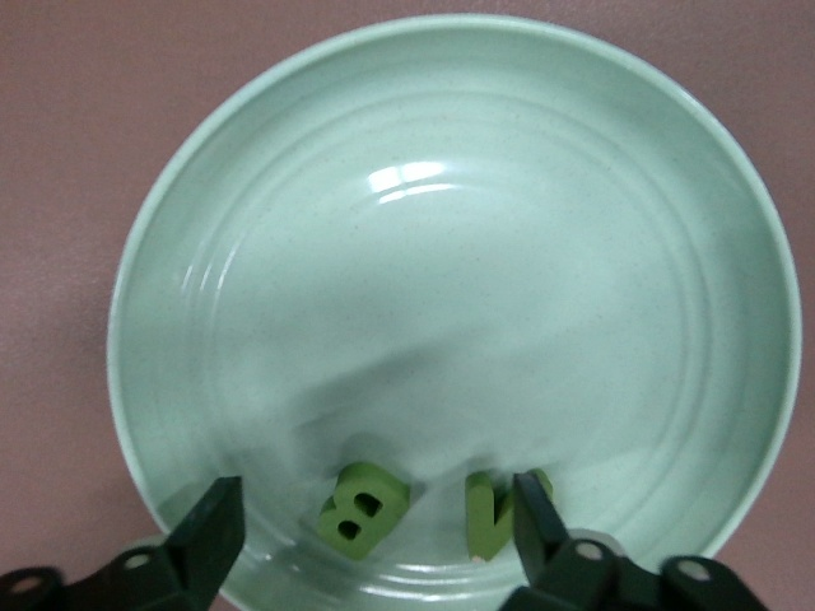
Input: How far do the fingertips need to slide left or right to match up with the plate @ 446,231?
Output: Estimate: 2.2 centimetres right.
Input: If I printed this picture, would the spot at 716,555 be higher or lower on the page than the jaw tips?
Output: The spot at 716,555 is lower in the picture.
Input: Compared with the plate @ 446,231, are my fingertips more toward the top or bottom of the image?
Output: The fingertips are closer to the bottom edge than the plate @ 446,231.
